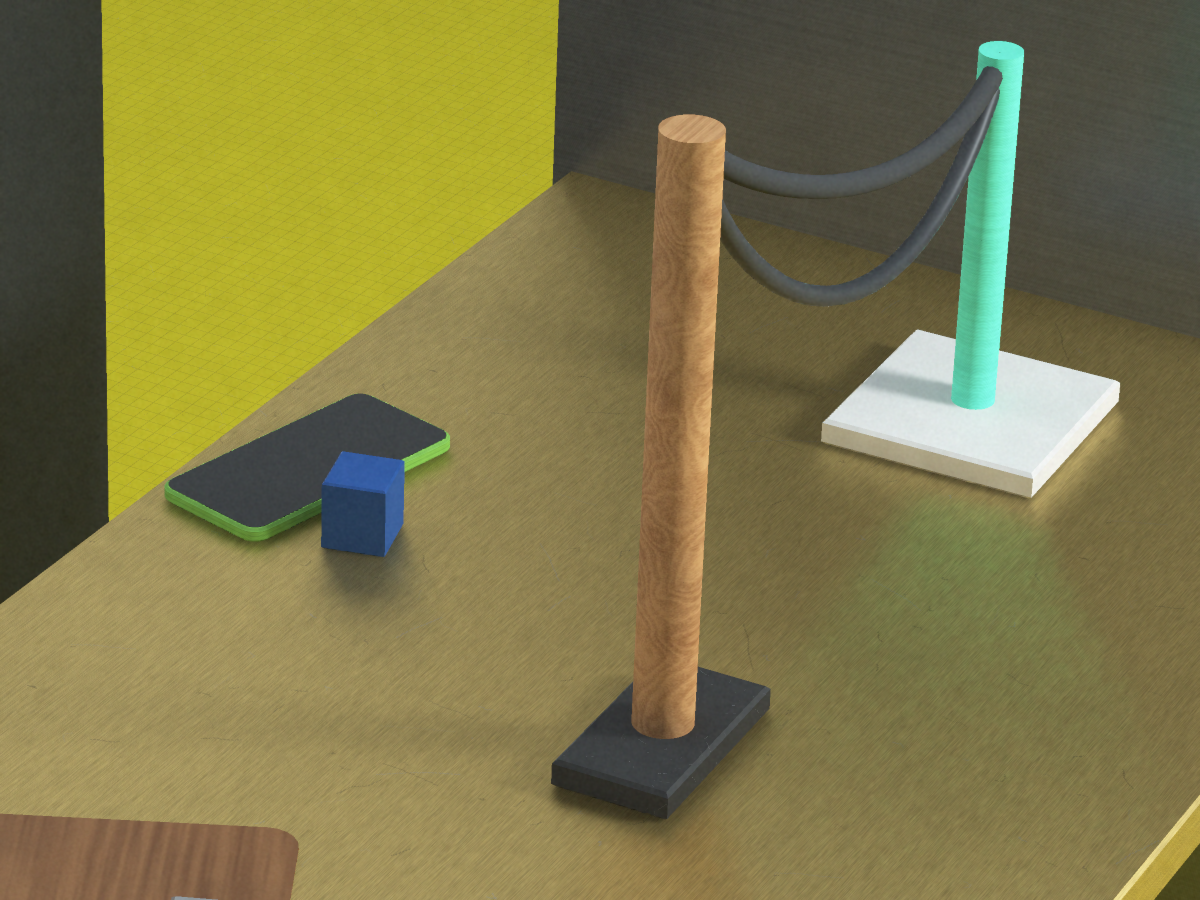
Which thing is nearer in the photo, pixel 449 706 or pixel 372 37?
pixel 449 706

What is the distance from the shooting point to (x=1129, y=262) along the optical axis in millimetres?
2715

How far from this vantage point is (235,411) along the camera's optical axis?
3.937 m

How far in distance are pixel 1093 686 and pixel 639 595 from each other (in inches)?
9.86

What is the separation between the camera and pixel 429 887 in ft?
7.265

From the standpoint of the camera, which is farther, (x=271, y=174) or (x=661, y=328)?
(x=271, y=174)

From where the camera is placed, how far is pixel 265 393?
156.10 inches

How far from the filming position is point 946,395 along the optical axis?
2.613 m

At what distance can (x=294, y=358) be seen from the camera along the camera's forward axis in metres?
4.019

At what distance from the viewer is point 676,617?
89.45 inches

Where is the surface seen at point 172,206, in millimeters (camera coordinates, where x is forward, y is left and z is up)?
(4257, 368, 210)

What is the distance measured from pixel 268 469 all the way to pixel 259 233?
1.703m

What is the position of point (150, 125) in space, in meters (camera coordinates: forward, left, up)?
(4.399, 0.400, 0.289)

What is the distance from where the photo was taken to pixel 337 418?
258.0 cm

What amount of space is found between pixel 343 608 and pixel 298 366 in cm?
159.2

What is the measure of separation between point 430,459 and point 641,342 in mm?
179

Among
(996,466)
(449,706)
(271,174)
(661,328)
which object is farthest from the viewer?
(271,174)
